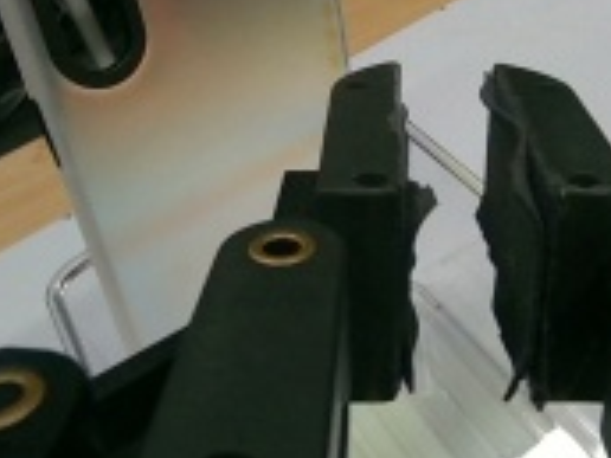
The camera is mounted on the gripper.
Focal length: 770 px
Along the camera's viewing axis, the surface at (x=289, y=385) is 0.06 m out.
Seen from the camera, the surface at (x=58, y=157) lies at a depth of 0.16 m.
The distance separating the surface at (x=346, y=211) and the surface at (x=58, y=157) is roughly 0.09 m.
The distance from the surface at (x=289, y=385) to the surface at (x=133, y=111) is 0.11 m.
Comparing the surface at (x=129, y=51) and the surface at (x=506, y=1), the more distant object is the surface at (x=506, y=1).
